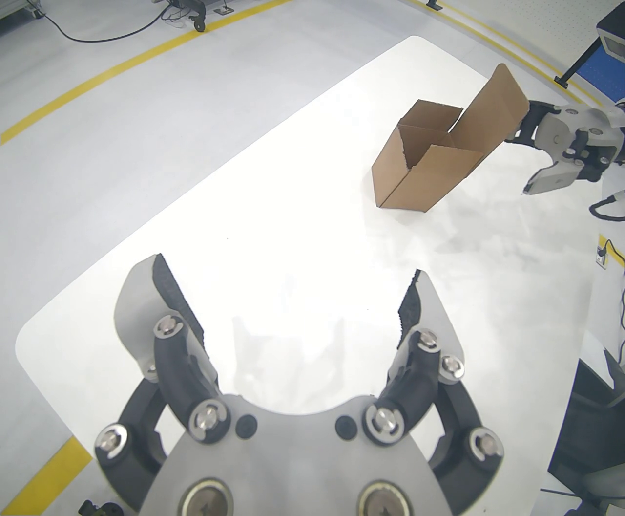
### Please tell me the depth of the carton at (419, 171) as seen from the camera.
28.3 centimeters

### I'd like the distance from the camera to the surface at (69, 152).
101.9 centimeters

### Check: the surface at (58, 148) nearer than 60 centimeters to camera?
no

### Check if the surface at (423, 219) is closer to camera than the surface at (135, 213).
yes

### Give the depth of the surface at (221, 228) relative to the camera.
29.8 centimeters

### What's the distance to the surface at (445, 94) from the camera position?
48.6 centimeters

### What depth does the camera see the surface at (406, 461) at?
5.0 centimeters

